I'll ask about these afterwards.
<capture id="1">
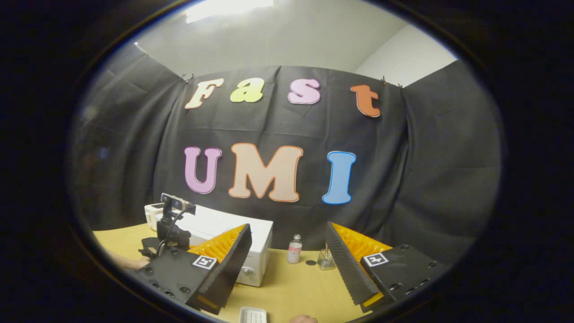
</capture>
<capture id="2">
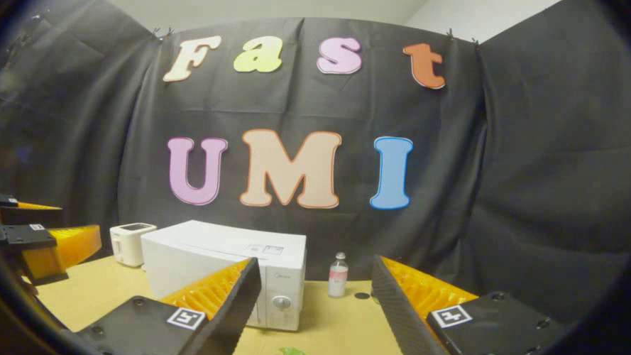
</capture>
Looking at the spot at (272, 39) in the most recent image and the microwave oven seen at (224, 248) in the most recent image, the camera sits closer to the microwave oven seen at (224, 248) in the most recent image.
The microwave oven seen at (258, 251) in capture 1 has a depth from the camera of 32.3 cm.
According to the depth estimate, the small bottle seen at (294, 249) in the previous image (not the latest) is 54.7 cm from the camera.
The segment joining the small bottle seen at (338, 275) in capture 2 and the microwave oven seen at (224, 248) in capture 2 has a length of 39.2 cm.
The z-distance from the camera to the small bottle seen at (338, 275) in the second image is 69.1 cm.
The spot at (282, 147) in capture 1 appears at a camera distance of 70.0 cm.
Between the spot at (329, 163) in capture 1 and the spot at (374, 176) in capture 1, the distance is 27.1 cm.
